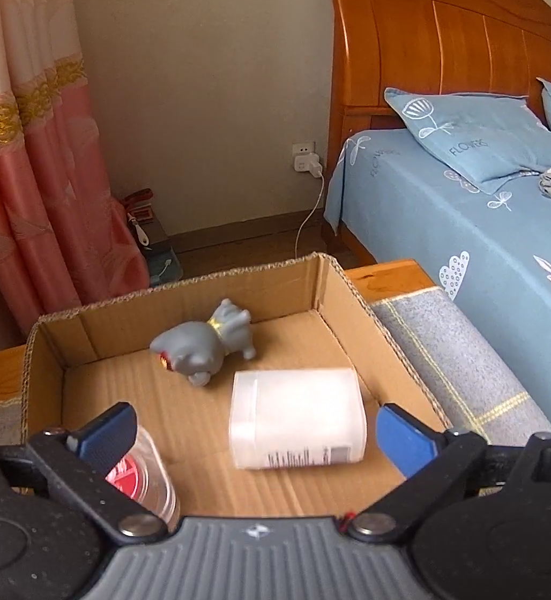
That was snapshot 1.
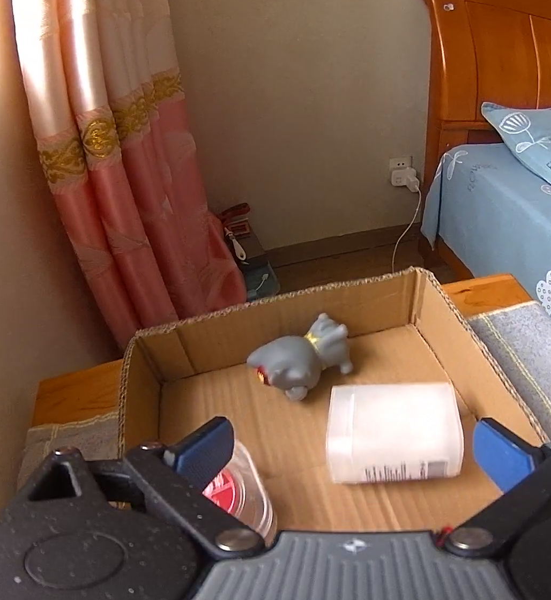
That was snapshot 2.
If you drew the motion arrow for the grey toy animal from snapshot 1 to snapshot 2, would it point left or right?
right

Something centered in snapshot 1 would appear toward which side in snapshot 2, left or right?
right

